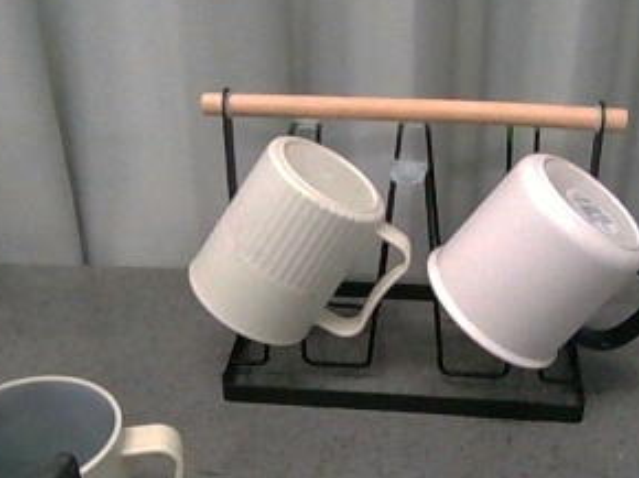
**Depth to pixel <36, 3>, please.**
Maybe 633 millimetres.

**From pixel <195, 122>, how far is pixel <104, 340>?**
It's about 169 millimetres.

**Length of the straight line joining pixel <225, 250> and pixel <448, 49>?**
Best guess: 246 millimetres.

